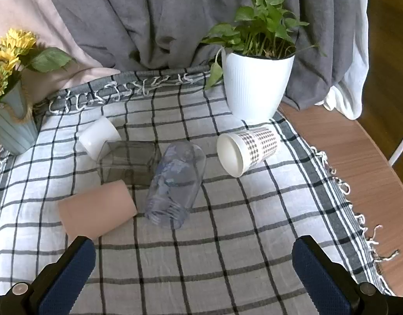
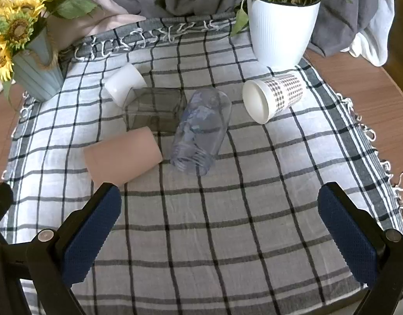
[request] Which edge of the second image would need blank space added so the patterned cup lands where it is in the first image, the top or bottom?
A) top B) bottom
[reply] A) top
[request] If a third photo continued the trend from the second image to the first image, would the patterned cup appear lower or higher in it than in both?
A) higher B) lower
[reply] B) lower
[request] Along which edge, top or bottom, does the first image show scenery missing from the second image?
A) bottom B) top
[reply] B) top
